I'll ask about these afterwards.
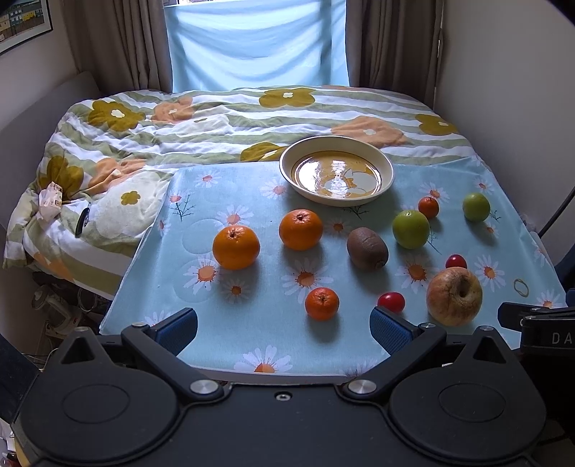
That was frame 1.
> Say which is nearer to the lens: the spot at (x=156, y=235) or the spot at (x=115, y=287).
The spot at (x=156, y=235).
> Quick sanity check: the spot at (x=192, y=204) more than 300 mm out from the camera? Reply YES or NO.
YES.
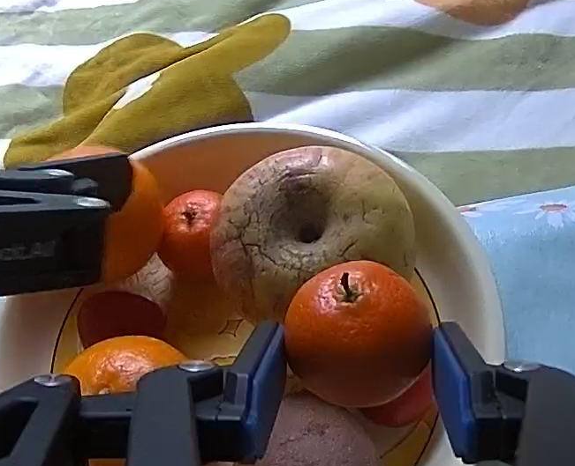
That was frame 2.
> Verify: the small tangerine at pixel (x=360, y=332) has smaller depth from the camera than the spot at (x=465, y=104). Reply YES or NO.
YES.
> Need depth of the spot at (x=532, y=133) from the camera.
About 527 mm.
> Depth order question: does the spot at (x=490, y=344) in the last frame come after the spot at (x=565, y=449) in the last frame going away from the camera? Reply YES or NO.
YES.
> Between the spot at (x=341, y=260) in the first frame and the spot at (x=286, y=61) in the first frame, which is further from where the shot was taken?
The spot at (x=286, y=61) in the first frame.
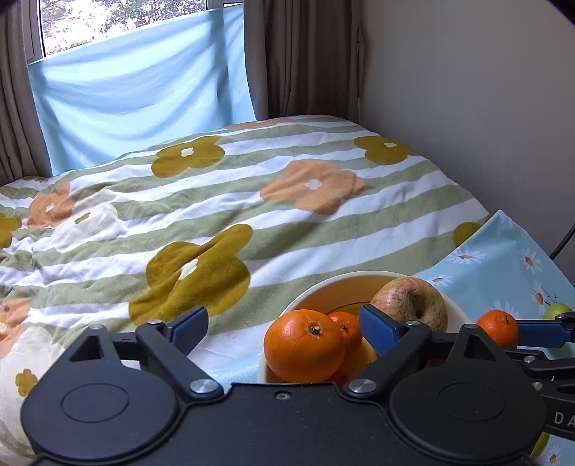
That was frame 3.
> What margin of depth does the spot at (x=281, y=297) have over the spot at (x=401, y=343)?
About 400 mm.
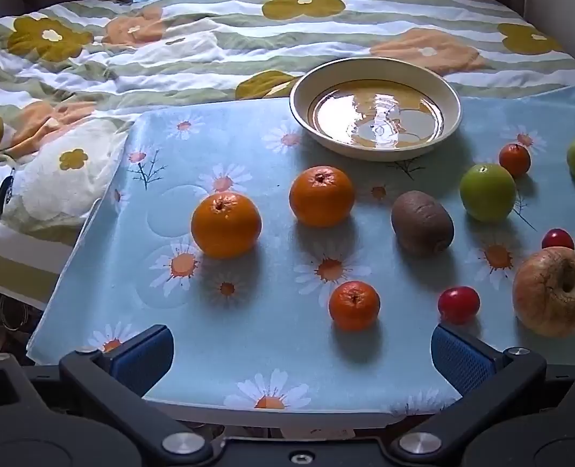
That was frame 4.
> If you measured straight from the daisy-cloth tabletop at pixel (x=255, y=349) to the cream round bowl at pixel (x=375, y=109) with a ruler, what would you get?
About 317 mm.
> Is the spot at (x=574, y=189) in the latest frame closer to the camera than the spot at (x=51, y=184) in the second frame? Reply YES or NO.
NO.
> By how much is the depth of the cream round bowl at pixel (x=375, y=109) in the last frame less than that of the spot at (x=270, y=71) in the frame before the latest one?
625 mm.
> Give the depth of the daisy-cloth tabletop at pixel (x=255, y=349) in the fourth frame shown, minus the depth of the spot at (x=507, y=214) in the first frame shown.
-85 mm.
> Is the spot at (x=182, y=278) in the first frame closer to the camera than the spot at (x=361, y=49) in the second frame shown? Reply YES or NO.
YES.
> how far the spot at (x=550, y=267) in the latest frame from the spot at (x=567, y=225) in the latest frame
About 136 mm.
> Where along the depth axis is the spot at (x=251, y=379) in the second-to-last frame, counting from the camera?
About 211 mm.
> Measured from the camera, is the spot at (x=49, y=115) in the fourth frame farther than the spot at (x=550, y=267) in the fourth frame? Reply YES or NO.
YES.
